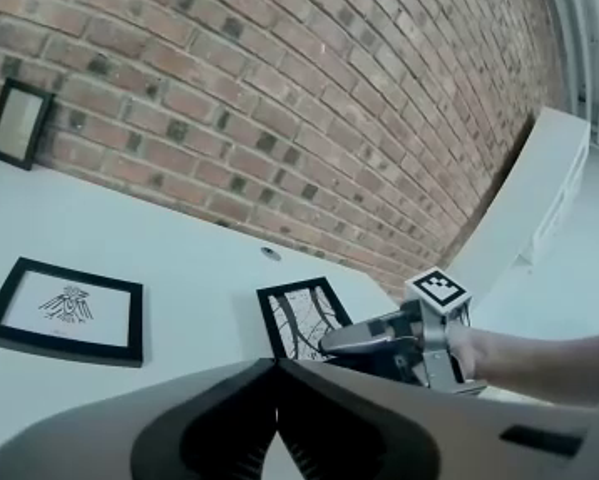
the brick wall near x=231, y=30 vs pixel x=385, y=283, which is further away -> pixel x=385, y=283
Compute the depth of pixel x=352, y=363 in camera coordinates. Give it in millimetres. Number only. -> 288
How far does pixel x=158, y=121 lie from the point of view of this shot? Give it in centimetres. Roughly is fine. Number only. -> 43
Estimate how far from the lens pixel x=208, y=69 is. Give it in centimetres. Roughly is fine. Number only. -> 43
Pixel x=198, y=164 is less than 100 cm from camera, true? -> yes
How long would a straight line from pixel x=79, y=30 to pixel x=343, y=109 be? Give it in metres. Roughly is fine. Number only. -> 0.61
